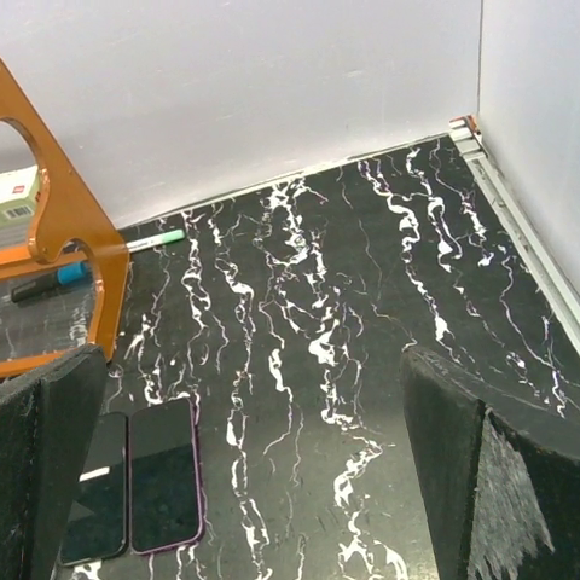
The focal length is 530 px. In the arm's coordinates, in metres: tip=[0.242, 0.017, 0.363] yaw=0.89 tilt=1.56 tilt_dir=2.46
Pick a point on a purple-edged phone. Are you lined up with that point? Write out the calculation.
Purple-edged phone: pixel (164, 475)
Where the gripper would land if it went straight down: below the picture
Offset right in the picture: about -0.196 m
Offset up in the picture: about 0.109 m
Picture right, in the arm's axes = (cos(yaw), sin(yaw)) = (cos(0.89), sin(0.89)) = (0.629, 0.777)
Picture up, in the arm's axes = (-sin(yaw), cos(yaw)) = (-0.777, 0.629)
Move = offset right * picture right + offset up * picture up = -0.196 * (0.629, 0.777) + 0.109 * (-0.777, 0.629) = (-0.208, -0.084) m
Goal = tip + move = (0.242, 0.017) + (-0.208, -0.084) = (0.034, -0.067) m
Length of the move = sqrt((-0.208)^2 + (-0.084)^2) = 0.224 m
Lined up (within 0.02 m)? 0.224 >= 0.02, so no
